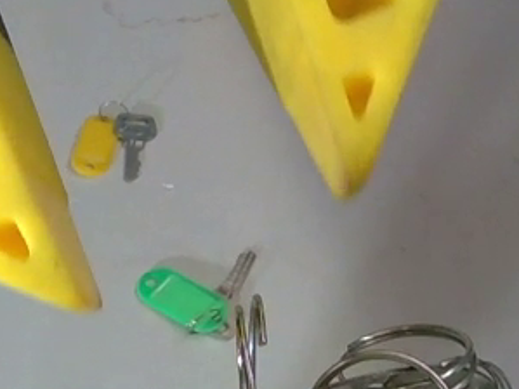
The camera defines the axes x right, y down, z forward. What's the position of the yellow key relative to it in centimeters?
-8.5, -2.5, 39.1
